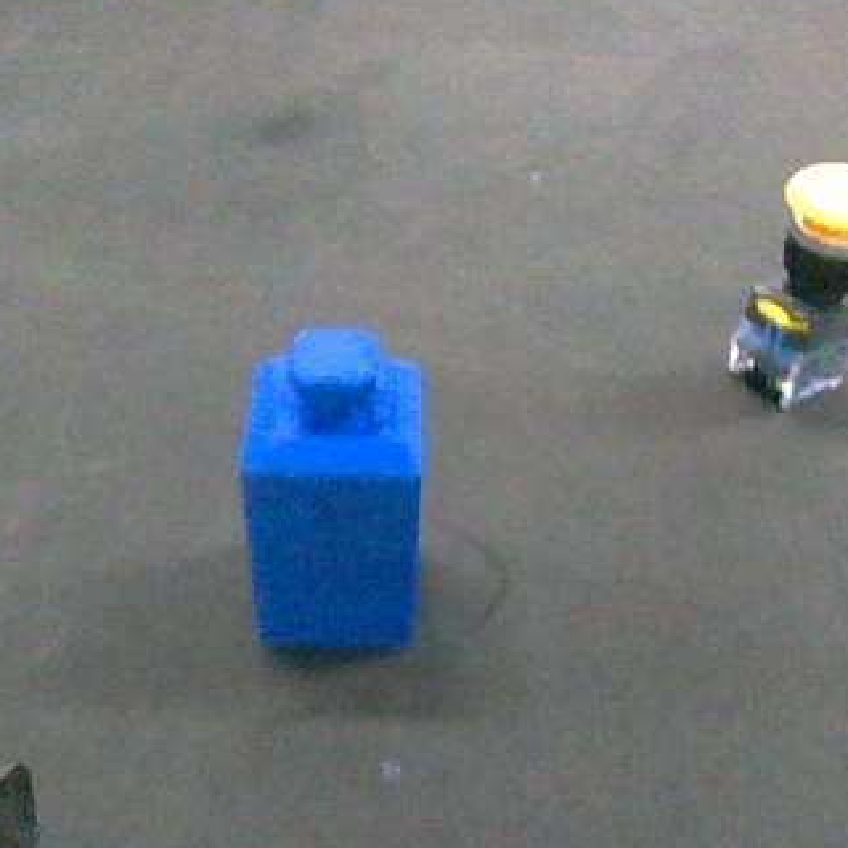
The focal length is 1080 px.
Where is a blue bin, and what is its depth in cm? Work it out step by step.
Position in the image: (332, 454)
Edges: (241, 485), (418, 493)
Size in the image = √((418 - 241)² + (493 - 485)²) = 177 px
True size ≈ 4.5 cm
Distance from the camera = focal length · true size / size in the image = 1080 · 4.5 / 177 = 27.5 cm
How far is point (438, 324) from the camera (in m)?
0.442
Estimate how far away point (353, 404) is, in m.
0.272
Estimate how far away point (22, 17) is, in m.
0.680
